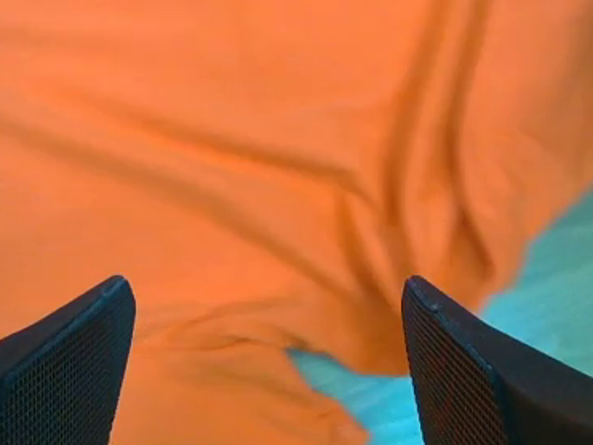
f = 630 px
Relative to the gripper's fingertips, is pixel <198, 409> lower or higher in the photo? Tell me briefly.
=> Pixel <198, 409> is lower in the photo.
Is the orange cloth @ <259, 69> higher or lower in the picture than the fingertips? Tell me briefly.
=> The orange cloth @ <259, 69> is higher in the picture.
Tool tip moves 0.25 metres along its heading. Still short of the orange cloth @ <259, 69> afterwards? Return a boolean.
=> False
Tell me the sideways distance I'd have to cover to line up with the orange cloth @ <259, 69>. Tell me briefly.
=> 0.010 metres to the left, approximately.
